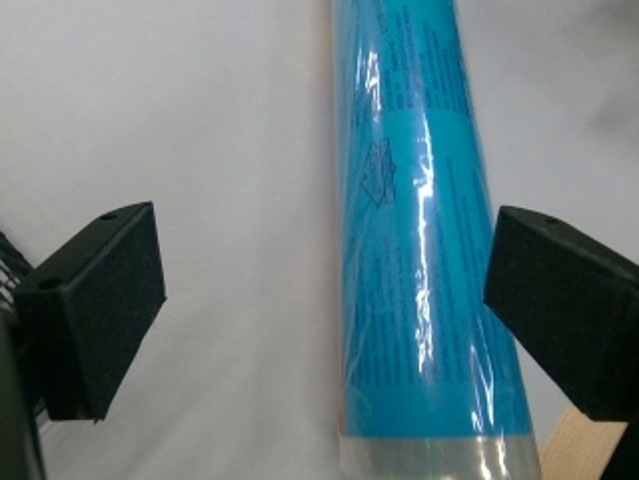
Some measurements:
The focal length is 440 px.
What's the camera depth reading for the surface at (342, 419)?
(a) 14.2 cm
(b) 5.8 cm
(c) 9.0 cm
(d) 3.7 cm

a

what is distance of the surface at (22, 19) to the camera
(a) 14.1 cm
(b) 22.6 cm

b

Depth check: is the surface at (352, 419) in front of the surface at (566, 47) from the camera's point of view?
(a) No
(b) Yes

b

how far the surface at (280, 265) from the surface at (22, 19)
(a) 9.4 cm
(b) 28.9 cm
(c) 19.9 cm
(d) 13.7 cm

c

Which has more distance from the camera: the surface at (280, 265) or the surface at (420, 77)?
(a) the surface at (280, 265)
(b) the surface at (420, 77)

a

